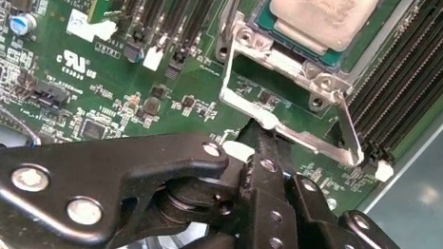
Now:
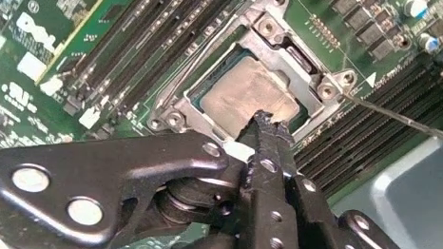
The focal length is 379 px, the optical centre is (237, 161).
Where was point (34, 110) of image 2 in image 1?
[94, 76]
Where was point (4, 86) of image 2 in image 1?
[59, 57]
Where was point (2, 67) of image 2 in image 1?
[51, 34]
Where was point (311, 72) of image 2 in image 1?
out of view
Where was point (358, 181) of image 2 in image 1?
out of view
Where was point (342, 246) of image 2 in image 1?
on the gripper
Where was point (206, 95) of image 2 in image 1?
out of view
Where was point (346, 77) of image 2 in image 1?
out of view
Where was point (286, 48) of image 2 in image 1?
out of view
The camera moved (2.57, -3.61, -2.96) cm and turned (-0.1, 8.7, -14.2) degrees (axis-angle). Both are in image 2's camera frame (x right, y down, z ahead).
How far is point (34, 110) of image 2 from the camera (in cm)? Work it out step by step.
Match in image 1: (94, 76)
Lens distortion: small
Without the rotation = (94, 76) rotated by (0.1, -8.7, 14.2) degrees = (52, 27)
Parallax in y = 27 - 110 = -83 px
Pixels from centre = 27 - 161 = -134 px
Depth = (focal length × move down - pixels from centre × move ahead) / parallax = (379 × (-3.61) - (-134) × (-2.96)) / (-83) = (-1368.19 - 396.64) / (-83) = -1764.83 / (-83) = 21.3 cm
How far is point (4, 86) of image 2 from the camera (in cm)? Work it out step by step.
Match in image 1: (59, 57)
Lens distortion: small
Without the rotation = (59, 57) rotated by (0.1, -8.7, 14.2) degrees = (18, -4)
Parallax in y = -4 - 86 = -90 px
Pixels from centre = -4 - 161 = -165 px
Depth = (focal length × move down - pixels from centre × move ahead) / parallax = (379 × (-3.61) - (-165) × (-2.96)) / (-90) = (-1368.19 - 488.4) / (-90) = -1856.59 / (-90) = 20.6 cm
